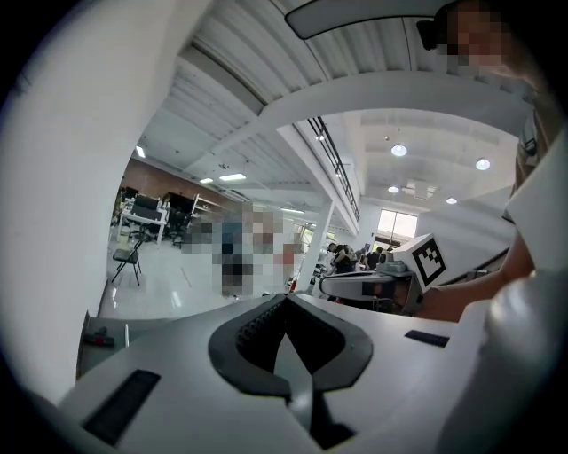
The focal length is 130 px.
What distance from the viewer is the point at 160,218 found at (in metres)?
2.851

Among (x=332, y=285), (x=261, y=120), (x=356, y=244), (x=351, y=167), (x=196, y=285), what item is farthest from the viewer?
(x=356, y=244)

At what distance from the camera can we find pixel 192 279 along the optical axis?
2377 mm

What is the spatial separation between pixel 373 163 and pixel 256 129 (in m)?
6.192

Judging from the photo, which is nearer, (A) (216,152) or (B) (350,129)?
(A) (216,152)

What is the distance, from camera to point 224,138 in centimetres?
218.9

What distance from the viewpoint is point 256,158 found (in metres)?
2.816

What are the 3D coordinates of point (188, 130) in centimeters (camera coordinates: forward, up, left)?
(204.7, 202.6, 196.1)

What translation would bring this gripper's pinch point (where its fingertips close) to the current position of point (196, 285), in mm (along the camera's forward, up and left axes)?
(2168, -1060, 1740)

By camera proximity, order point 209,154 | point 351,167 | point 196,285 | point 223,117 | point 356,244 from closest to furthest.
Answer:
point 223,117 → point 196,285 → point 209,154 → point 351,167 → point 356,244

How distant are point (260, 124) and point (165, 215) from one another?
135.60 inches

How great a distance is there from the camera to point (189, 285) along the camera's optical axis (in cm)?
213.7

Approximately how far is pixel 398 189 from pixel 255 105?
7.407 m

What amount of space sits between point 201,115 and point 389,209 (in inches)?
355.85

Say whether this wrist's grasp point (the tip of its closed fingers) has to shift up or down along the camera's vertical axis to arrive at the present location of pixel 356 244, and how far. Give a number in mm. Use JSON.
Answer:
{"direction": "down", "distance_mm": 820}

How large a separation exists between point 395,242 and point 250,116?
843.3 centimetres

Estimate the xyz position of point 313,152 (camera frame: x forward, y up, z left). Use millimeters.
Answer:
(2085, 1318, -505)

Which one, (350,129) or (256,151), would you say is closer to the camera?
(256,151)

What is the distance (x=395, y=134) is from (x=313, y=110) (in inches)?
184.97

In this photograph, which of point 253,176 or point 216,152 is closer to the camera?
point 216,152

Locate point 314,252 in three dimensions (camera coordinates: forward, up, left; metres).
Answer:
(3.252, -0.578, -0.754)

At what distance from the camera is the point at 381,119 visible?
120.84 inches

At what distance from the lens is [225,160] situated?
128.59 inches

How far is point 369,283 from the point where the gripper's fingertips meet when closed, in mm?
126

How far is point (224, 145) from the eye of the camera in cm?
218.7

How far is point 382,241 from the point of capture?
6588 millimetres

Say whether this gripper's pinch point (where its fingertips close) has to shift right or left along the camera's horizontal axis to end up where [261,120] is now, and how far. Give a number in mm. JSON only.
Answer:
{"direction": "left", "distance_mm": 278}
